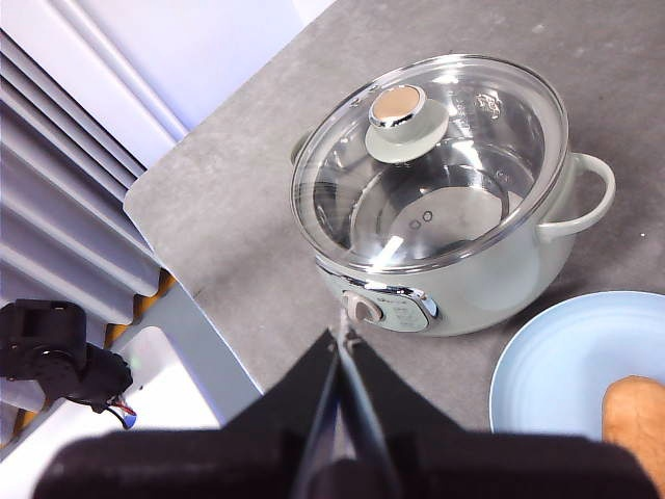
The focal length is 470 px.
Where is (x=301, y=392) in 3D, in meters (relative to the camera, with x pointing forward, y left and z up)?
(0.091, 0.008, -0.028)

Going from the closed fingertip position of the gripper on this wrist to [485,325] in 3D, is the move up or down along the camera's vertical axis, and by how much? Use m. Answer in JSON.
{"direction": "down", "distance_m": 0.041}

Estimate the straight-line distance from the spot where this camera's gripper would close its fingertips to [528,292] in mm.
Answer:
301

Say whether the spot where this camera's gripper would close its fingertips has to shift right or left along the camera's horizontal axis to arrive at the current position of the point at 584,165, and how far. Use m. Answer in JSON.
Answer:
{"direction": "right", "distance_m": 0.183}

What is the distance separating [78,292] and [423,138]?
4.786ft

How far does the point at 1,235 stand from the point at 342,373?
149.1 centimetres

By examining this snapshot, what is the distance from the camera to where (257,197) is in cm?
66.8

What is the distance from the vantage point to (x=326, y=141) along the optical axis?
0.45 meters

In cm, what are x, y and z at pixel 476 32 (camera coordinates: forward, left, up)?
(67.6, -19.5, 30.9)

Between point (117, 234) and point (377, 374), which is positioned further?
point (117, 234)

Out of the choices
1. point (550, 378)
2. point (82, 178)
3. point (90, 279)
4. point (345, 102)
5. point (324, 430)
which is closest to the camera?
point (324, 430)

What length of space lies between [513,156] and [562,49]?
0.821 ft

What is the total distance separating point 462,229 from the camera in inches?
18.58

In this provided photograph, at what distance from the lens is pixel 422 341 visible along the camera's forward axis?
451 mm

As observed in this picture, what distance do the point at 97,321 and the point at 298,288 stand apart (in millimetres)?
1367

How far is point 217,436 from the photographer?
5.7 centimetres

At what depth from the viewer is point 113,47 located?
1221mm

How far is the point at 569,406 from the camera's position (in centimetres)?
37.0

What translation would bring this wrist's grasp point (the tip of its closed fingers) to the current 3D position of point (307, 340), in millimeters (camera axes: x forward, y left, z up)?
(371, 36, -74)

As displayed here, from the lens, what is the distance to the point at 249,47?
1444 millimetres

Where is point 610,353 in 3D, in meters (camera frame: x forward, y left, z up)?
(0.378, -0.217, -0.085)

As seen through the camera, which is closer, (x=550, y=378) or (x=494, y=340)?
(x=550, y=378)

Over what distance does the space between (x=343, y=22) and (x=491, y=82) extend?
1.654 feet

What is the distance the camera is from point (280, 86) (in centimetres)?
80.0

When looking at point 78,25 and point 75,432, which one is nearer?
point 75,432

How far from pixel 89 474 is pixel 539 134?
39.7cm

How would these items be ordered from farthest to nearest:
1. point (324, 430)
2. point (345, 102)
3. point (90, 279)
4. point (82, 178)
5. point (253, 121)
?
point (90, 279)
point (82, 178)
point (253, 121)
point (345, 102)
point (324, 430)
